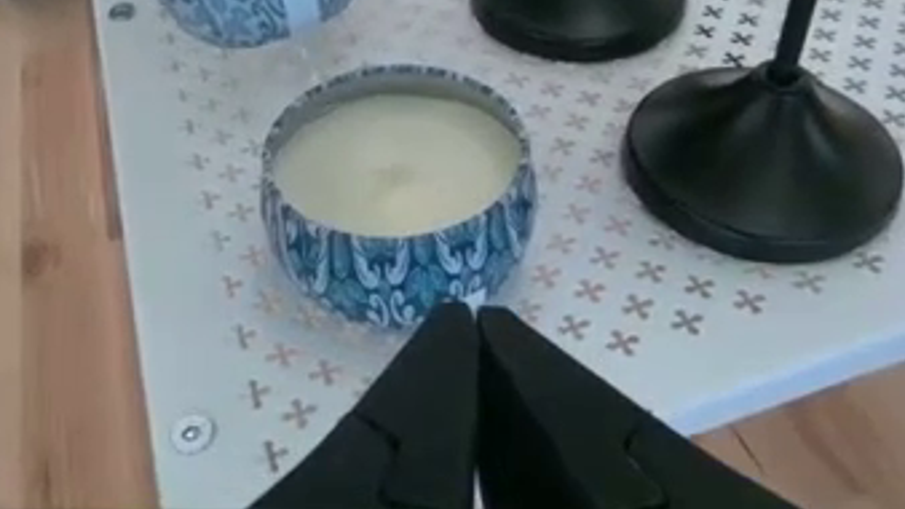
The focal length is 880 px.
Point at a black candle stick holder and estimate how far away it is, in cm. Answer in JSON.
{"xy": [761, 162], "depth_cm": 20.5}
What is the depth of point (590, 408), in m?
0.075
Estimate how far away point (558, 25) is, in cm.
26.2
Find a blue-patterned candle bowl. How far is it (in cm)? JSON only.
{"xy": [381, 277], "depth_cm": 17.4}
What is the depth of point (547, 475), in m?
0.069
